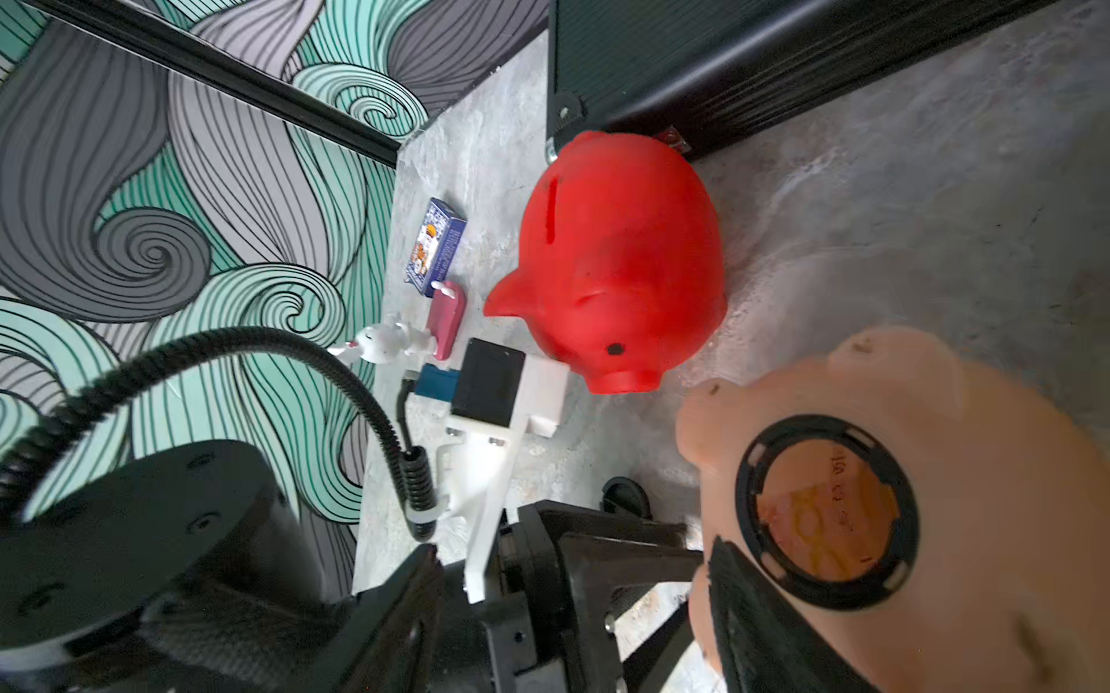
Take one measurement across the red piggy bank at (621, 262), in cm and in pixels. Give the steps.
Physical size ≈ 10.5 cm
Edge pixels: (531, 197), (714, 330)
Apparent size = √((714 - 531)² + (330 - 197)²) = 226 px
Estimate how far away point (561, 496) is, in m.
0.278
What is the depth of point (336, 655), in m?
0.067
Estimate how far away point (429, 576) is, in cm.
9.0
